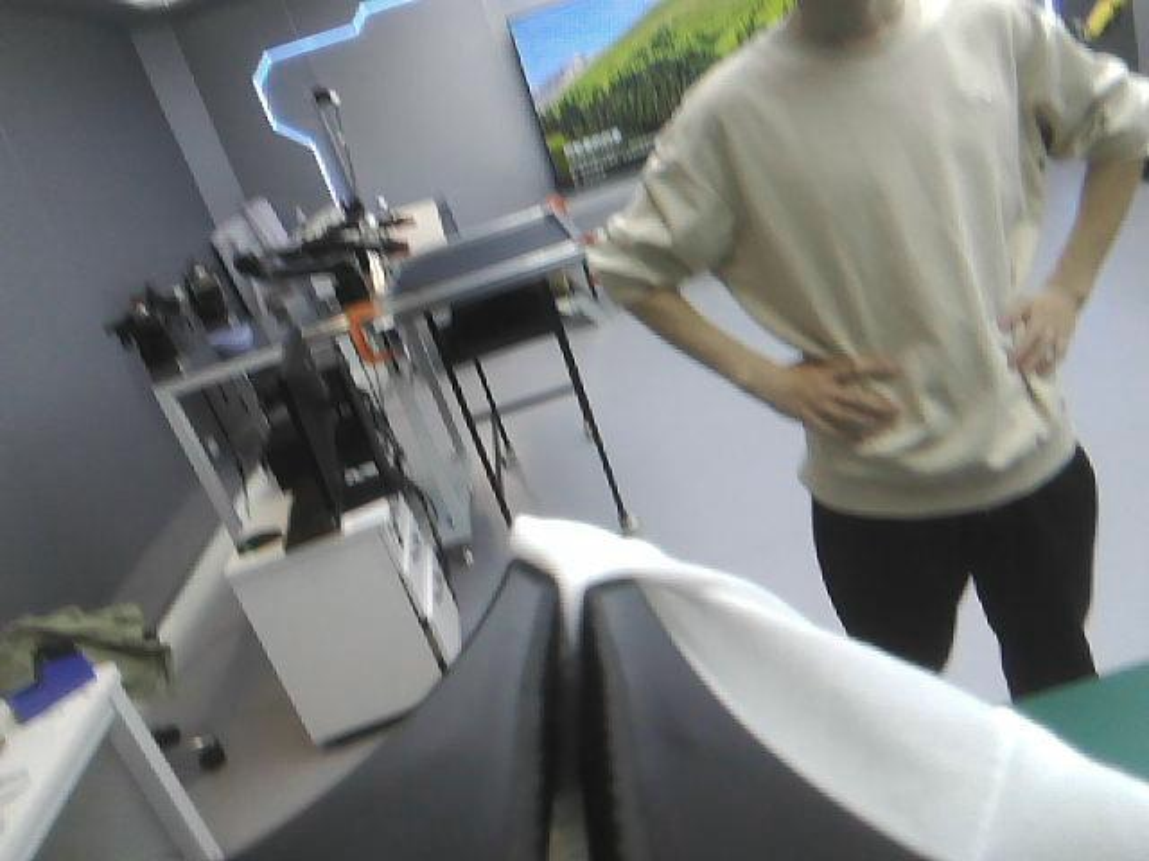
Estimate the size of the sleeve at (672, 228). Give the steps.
Actual span ~ 19.5 cm
Opposite edges: (626, 304), (718, 154)
Span in the image = sqrt((718 - 626)**2 + (304 - 154)**2) = 176 px
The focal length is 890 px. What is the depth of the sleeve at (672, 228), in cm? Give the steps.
Distance = focal length * actual span / span in the image = 890 * 19.5 / 176 = 98.6 cm
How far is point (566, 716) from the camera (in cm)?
10.1
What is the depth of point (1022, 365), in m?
0.958
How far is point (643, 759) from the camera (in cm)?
7.2
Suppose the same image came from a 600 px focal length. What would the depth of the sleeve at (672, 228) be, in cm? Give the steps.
Distance = focal length * actual span / span in the image = 600 * 19.5 / 176 = 66.5 cm
